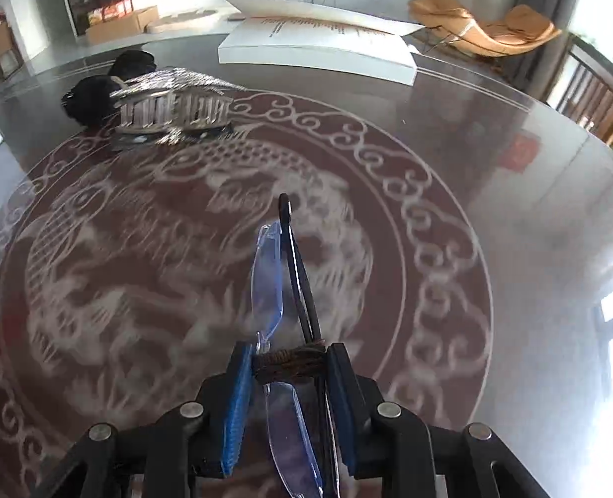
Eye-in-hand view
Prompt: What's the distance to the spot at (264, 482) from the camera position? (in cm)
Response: Roughly 8.0 centimeters from the viewpoint.

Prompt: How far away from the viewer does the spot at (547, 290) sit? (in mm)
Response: The spot at (547, 290) sits about 130 millimeters away.

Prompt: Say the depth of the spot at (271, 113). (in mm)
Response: Approximately 187 millimeters.

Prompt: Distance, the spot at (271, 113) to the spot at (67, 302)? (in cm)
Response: About 16.3 centimeters, straight-line.

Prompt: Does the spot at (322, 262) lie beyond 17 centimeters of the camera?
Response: No

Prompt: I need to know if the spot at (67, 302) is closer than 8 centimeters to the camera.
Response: No

